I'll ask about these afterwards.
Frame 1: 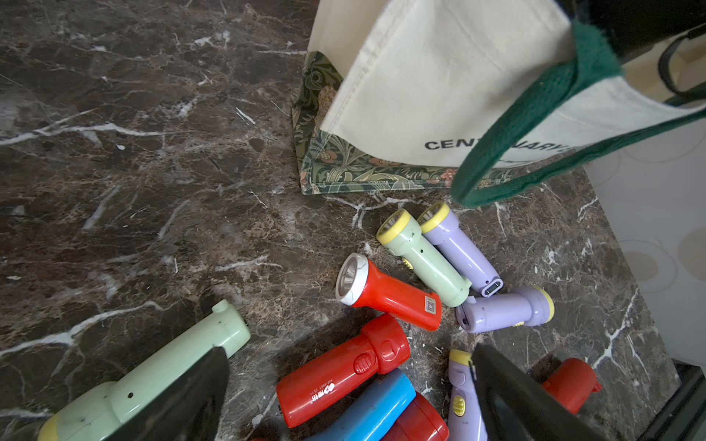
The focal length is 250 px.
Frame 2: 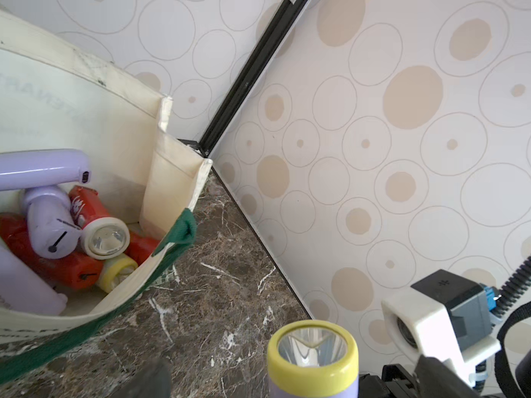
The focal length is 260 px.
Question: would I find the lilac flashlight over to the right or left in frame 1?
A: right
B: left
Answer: A

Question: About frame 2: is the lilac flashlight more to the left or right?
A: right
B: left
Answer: B

